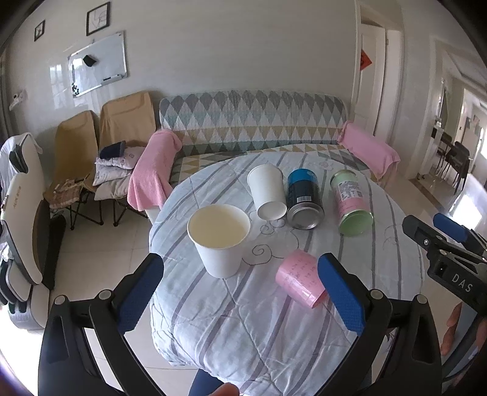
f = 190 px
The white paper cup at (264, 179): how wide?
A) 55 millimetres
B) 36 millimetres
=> A) 55 millimetres
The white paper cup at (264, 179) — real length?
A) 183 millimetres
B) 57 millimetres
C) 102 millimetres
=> C) 102 millimetres
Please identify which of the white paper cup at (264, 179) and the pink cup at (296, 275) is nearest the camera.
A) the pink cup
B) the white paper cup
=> A) the pink cup
